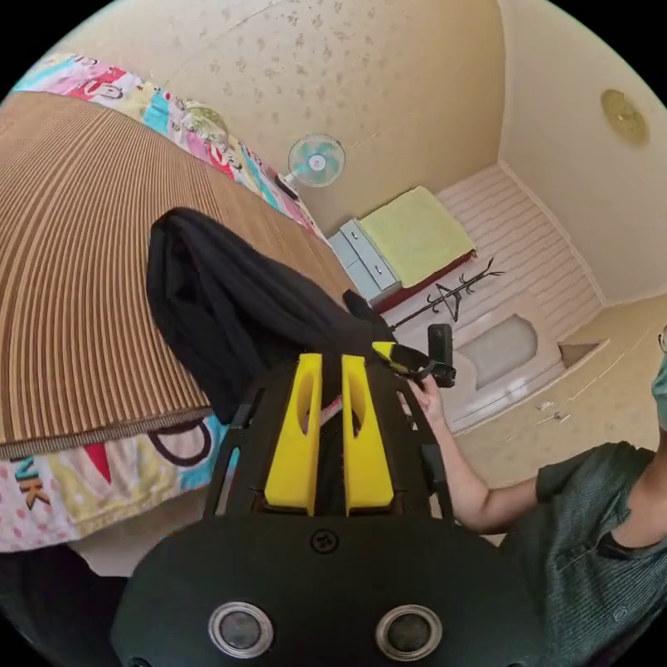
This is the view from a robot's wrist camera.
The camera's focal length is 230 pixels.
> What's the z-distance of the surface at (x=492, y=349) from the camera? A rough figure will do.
8 ft
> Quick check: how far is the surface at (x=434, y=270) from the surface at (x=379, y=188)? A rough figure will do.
4 ft
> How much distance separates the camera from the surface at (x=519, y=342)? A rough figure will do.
7 ft
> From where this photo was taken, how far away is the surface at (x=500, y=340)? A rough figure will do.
8 ft
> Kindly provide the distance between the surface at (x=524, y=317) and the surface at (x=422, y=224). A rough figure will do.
5 ft
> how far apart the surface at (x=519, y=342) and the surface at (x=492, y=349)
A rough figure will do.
1 ft
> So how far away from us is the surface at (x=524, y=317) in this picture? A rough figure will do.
7 ft
